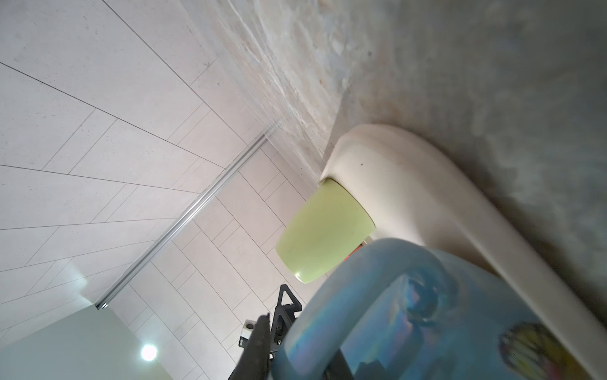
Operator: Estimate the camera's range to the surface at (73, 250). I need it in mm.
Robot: 529 millimeters
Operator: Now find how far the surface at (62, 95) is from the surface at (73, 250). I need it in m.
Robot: 0.413 meters
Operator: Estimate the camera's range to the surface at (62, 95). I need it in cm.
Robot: 29.0 centimeters
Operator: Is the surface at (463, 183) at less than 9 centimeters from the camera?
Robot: yes
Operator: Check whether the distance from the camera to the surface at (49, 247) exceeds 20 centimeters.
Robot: yes
